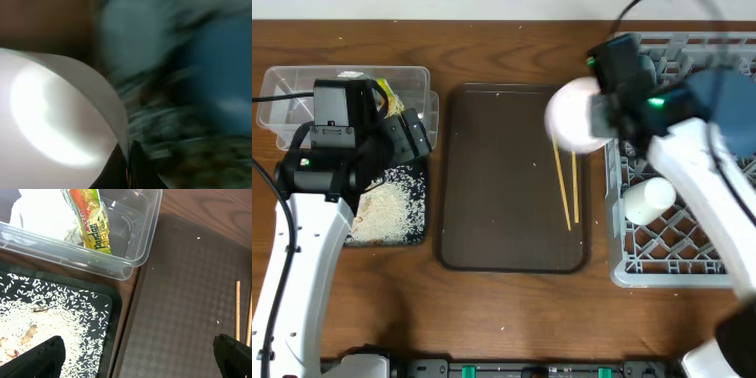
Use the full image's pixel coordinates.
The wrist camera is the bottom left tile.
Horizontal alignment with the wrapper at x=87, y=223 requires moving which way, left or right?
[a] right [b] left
b
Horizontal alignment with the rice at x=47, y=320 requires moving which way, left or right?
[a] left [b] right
a
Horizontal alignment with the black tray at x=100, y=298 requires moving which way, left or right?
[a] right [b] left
b
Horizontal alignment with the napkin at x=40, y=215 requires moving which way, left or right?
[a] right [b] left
b
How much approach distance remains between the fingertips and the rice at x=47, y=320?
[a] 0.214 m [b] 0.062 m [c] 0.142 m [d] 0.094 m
c
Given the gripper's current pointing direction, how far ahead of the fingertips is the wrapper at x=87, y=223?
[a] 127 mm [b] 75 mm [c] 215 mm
c
